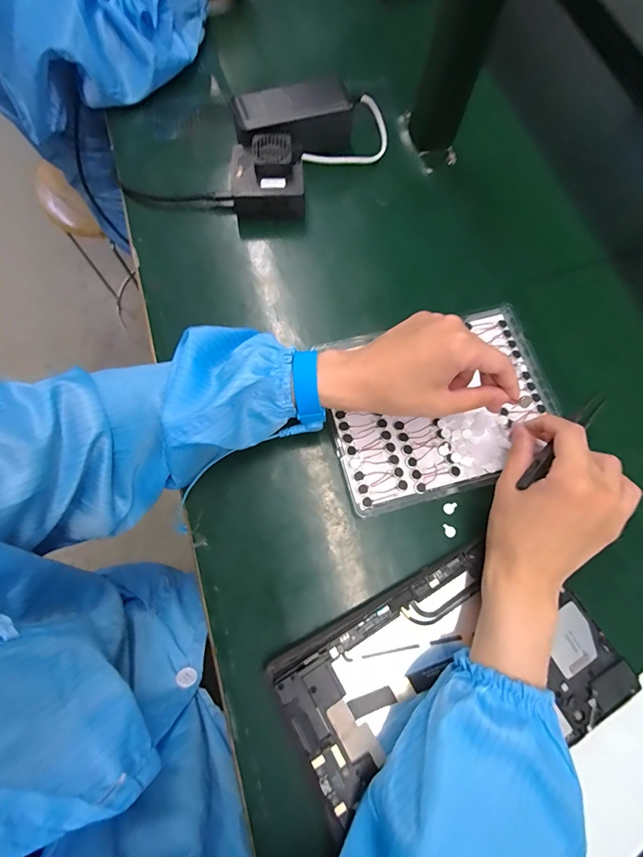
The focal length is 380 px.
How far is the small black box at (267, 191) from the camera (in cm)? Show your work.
Edges: (259, 134), (259, 236)
Actual span ≈ 11.0 cm
Span in the image = 236 - 134 = 102 px
Distance = focal length · actual span / span in the image = 380 · 11.0 / 102 = 41.0 cm
